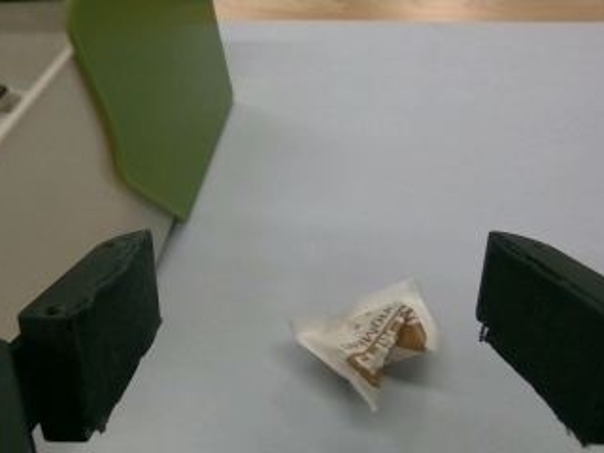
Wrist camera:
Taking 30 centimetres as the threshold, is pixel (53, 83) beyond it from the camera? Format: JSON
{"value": false}
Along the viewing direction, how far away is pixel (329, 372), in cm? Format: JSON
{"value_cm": 17.7}
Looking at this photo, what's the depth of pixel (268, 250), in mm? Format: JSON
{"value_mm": 219}
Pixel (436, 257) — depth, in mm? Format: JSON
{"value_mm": 209}
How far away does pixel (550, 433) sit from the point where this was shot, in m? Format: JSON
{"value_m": 0.158}
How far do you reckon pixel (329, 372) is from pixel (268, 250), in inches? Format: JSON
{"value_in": 2.8}
